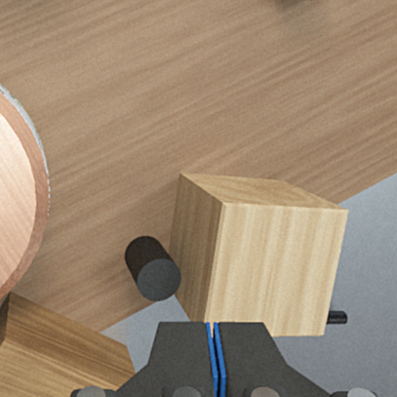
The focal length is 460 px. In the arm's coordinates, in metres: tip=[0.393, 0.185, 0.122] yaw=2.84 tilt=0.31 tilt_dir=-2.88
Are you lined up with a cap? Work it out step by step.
Cap: at (152, 268)
Spot straight below the gripper: (127, 228)
Error right in the picture ≈ 0.004 m
Error up in the picture ≈ -0.006 m
Picture right, in the arm's axes = (cos(yaw), sin(yaw)) = (cos(2.84), sin(2.84)) = (-0.955, 0.297)
Picture up, in the arm's axes = (-sin(yaw), cos(yaw)) = (-0.297, -0.955)
Move = error right * picture right + error up * picture up = 0.004 * (-0.955, 0.297) + (-0.006) * (-0.297, -0.955) = (-0.002, 0.007) m
Goal = tip + move = (0.393, 0.185) + (-0.002, 0.007) = (0.391, 0.192) m
Distance to move = sqrt((-0.002)^2 + 0.007^2) = 0.007 m
Lined up (within 0.02 m)? 0.007 < 0.02, so yes
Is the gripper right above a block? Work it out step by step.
Block: at (42, 355)
Spot straight below the gripper: (127, 228)
Error right in the picture ≈ -0.034 m
Error up in the picture ≈ -0.028 m
Picture right, in the arm's axes = (cos(yaw), sin(yaw)) = (cos(2.84), sin(2.84)) = (-0.955, 0.297)
Picture up, in the arm's axes = (-sin(yaw), cos(yaw)) = (-0.297, -0.955)
Move = error right * picture right + error up * picture up = -0.034 * (-0.955, 0.297) + (-0.028) * (-0.297, -0.955) = (0.041, 0.017) m
Goal = tip + move = (0.393, 0.185) + (0.041, 0.017) = (0.434, 0.202) m
Distance to move = sqrt(0.041^2 + 0.017^2) = 0.044 m
Lined up (within 0.02 m)? 0.044 >= 0.02, so no
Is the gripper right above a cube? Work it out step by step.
Cube: at (256, 253)
Spot straight below the gripper: (127, 228)
Error right in the picture ≈ 0.032 m
Error up in the picture ≈ 0.005 m, after correcting for the viewing angle (in raw pixels, the point is below the landing spot)
Picture right, in the arm's axes = (cos(yaw), sin(yaw)) = (cos(2.84), sin(2.84)) = (-0.955, 0.297)
Picture up, in the arm's axes = (-sin(yaw), cos(yaw)) = (-0.297, -0.955)
Move = error right * picture right + error up * picture up = 0.032 * (-0.955, 0.297) + 0.005 * (-0.297, -0.955) = (-0.032, 0.005) m
Goal = tip + move = (0.393, 0.185) + (-0.032, 0.005) = (0.361, 0.190) m
Distance to move = sqrt((-0.032)^2 + 0.005^2) = 0.032 m
Lined up (within 0.02 m)? 0.032 >= 0.02, so no
